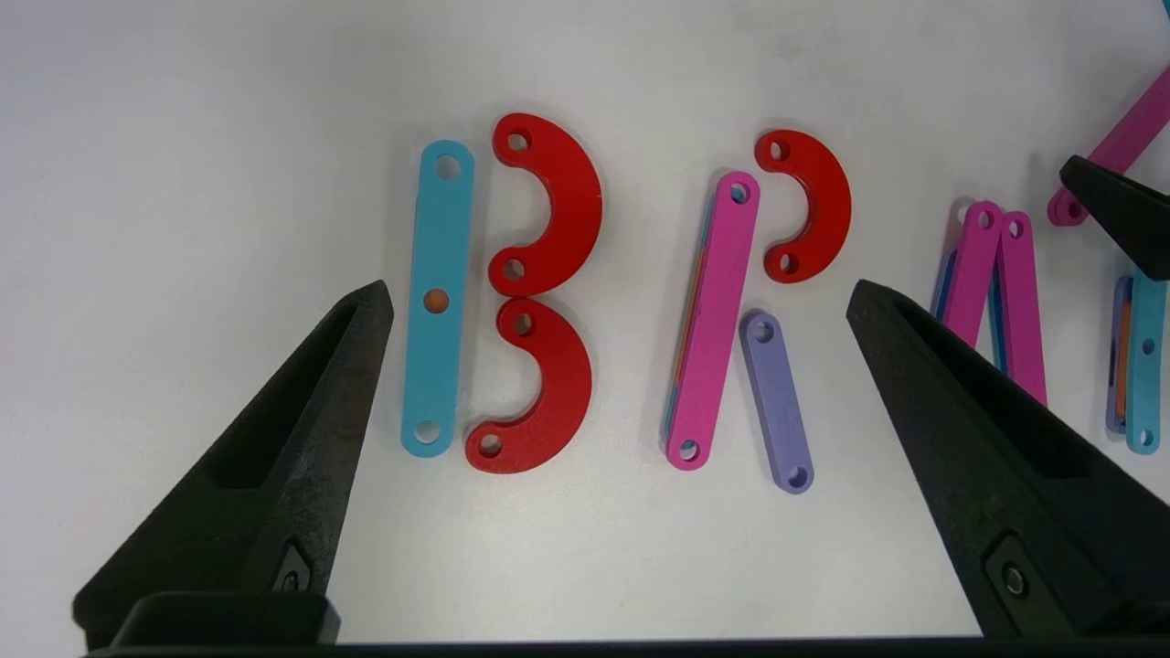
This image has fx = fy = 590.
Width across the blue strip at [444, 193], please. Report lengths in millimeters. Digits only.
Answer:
20
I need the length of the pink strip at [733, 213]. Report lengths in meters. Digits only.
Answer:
0.131
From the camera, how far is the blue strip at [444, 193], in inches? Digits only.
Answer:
8.7
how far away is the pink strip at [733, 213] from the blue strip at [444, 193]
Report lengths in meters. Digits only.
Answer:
0.121
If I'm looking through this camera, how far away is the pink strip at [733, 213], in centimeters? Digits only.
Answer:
25.4
